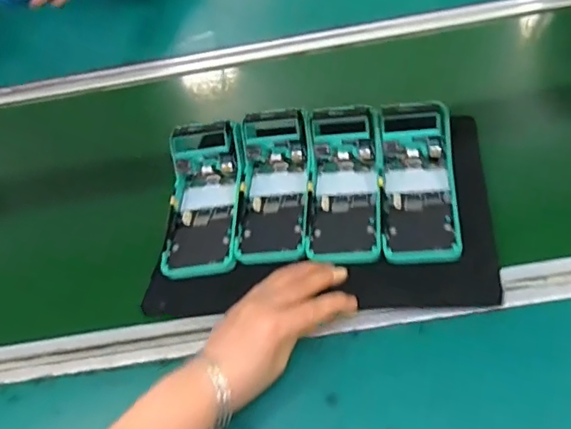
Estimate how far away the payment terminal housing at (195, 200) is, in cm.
54.5
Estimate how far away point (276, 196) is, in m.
0.516
